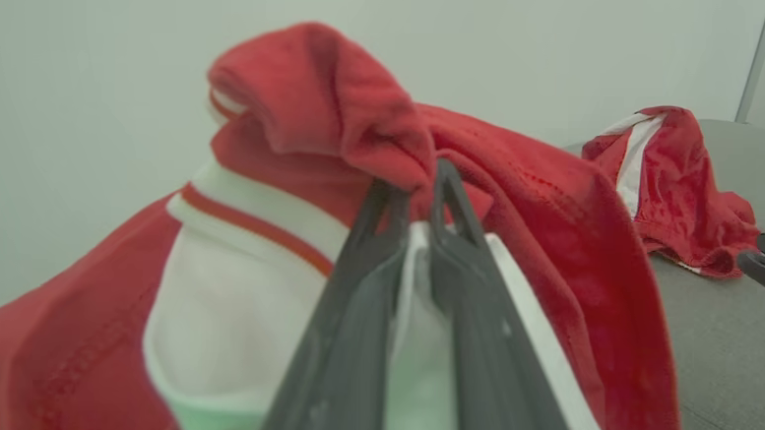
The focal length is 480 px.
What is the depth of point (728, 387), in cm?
38.6
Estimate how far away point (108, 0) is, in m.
0.445
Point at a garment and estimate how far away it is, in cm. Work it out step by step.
Position in the image: (697, 220)
Edge pixels: (626, 119), (734, 277)
Size in the image = √((734 − 626)² + (277 − 119)²) = 191 px
Real size ≈ 19.4 cm
Distance from the camera = focal length × real size / size in the image = 480 × 19.4 / 191 = 48.8 cm
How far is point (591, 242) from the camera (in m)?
0.132
